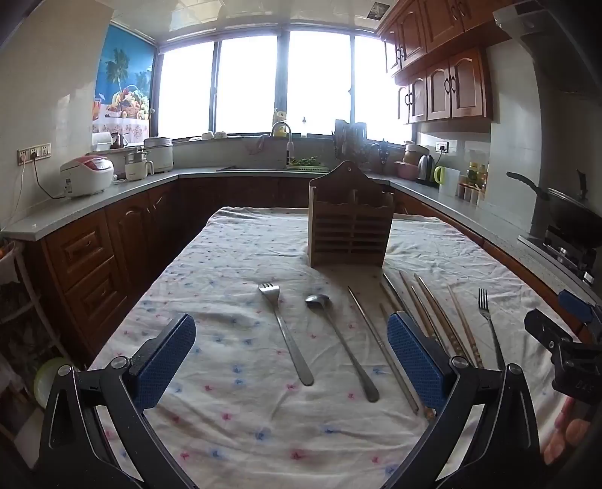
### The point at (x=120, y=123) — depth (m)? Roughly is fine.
Roughly 1.37 metres.

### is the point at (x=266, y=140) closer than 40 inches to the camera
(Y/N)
N.

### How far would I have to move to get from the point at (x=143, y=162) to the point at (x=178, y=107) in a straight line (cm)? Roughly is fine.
Around 106 centimetres, point to point.

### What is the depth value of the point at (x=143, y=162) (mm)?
The depth is 1243 millimetres.

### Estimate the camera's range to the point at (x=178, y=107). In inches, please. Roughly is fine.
73 inches or so.

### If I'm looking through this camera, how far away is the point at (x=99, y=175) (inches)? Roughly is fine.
Around 33 inches.

